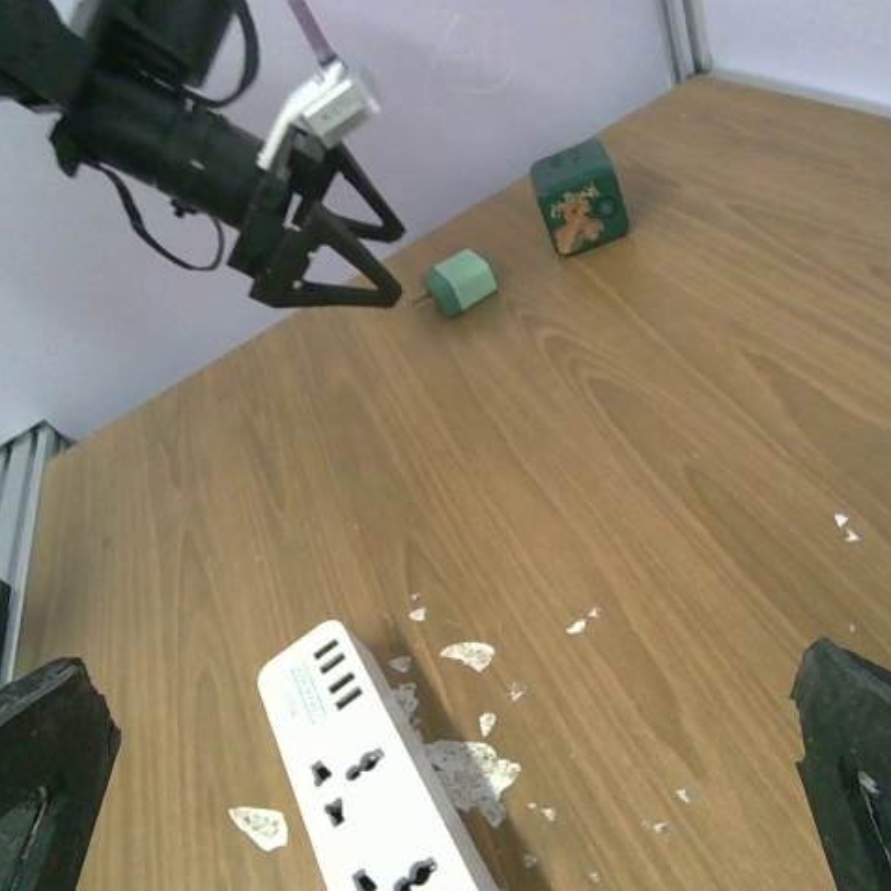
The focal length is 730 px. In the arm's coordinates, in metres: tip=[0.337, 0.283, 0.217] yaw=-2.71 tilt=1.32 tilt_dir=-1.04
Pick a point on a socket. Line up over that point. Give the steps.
Socket: pixel (381, 820)
Where the gripper would land: below the image
Error right in the image ≈ -0.096 m
Error up in the image ≈ 0.059 m
Image right, in the arm's axes = (cos(yaw), sin(yaw)) = (cos(-2.71), sin(-2.71)) = (-0.908, -0.418)
Image up, in the arm's axes = (-sin(yaw), cos(yaw)) = (0.418, -0.908)
Move = error right × image right + error up × image up = -0.096 × (-0.908, -0.418) + 0.059 × (0.418, -0.908) = (0.112, -0.013) m
Target = tip + move = (0.337, 0.283) + (0.112, -0.013) = (0.449, 0.270) m
Length of the move = √(0.112² + (-0.013)²) = 0.113 m
Lined up before the move (within 0.02 m)? 0.113 ≥ 0.02, so no
